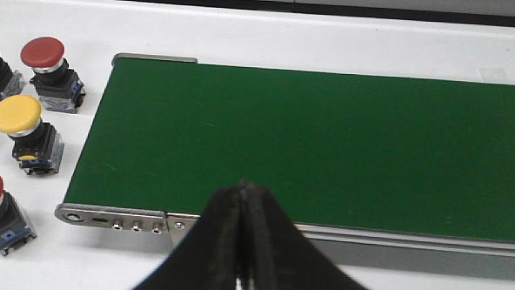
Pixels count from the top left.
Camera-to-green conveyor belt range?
It's about 34.0 cm away.

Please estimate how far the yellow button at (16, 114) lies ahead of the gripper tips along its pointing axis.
23.2 cm.

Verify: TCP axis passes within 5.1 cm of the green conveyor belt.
no

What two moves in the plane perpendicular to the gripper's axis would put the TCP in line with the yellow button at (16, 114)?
It's 17.4 cm to the left and 4.7 cm down.

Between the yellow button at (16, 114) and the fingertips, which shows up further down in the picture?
The fingertips are further down in the picture.

